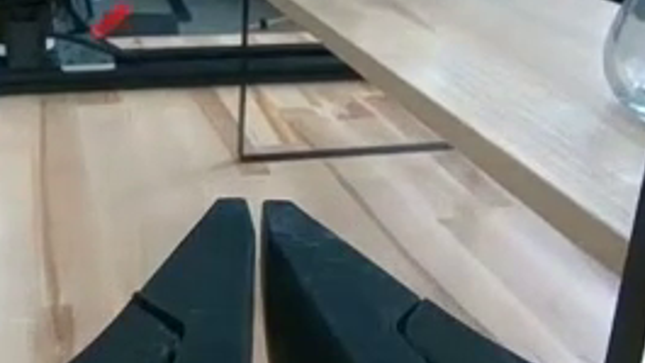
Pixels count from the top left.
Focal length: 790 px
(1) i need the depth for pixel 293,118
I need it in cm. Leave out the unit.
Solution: 69.4
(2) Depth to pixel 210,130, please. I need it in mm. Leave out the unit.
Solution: 650
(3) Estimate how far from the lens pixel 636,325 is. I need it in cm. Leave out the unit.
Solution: 21.4
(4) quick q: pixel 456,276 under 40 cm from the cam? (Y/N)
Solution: N.
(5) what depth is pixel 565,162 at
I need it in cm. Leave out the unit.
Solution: 26.2
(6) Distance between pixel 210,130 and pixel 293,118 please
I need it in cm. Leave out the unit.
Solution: 8.0
